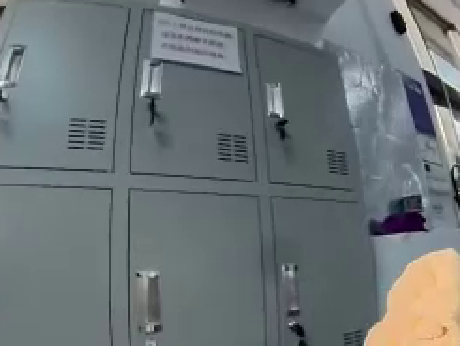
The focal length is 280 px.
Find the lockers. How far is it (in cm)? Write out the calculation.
Pixel: (149, 228)
Edge pixels: (133, 278), (262, 274)
Apparent size = sqrt((262 - 133)^2 + (278 - 274)^2) = 129 px
Real size: about 24.6 cm
Distance = focal length * real size / apparent size = 280 * 24.6 / 129 = 53.4 cm
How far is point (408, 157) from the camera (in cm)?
90.0
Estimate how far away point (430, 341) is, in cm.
12.5
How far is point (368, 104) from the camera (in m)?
0.869
